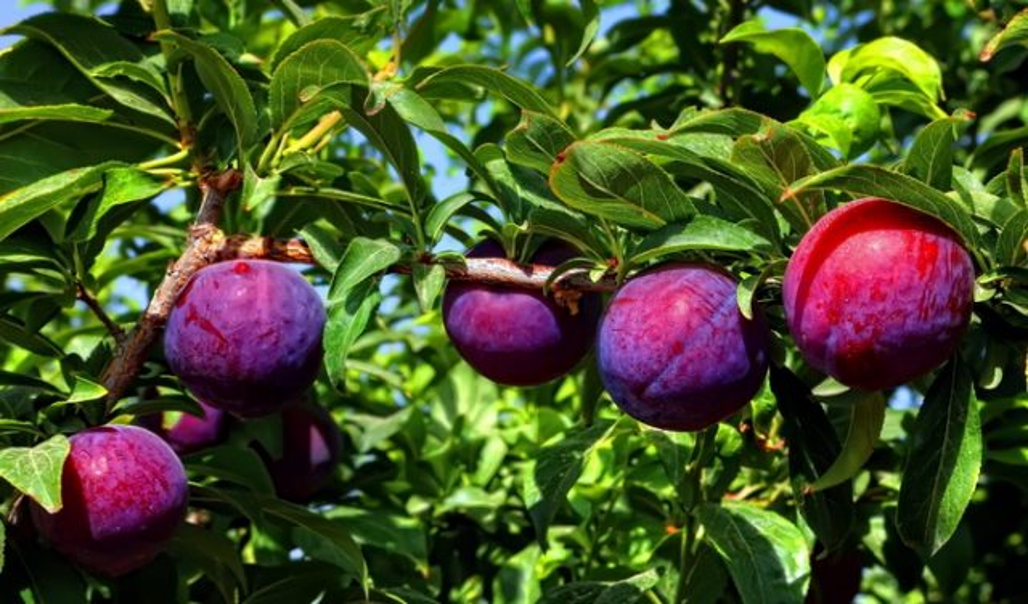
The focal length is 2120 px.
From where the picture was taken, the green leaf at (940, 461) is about 71.1 cm away.
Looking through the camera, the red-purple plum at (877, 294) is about 66.6 cm away.
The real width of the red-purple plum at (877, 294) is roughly 6.0 cm.
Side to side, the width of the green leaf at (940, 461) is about 2.4 cm.
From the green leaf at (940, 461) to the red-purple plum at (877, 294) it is 7.7 cm.
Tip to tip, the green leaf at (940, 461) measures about 6.7 cm.
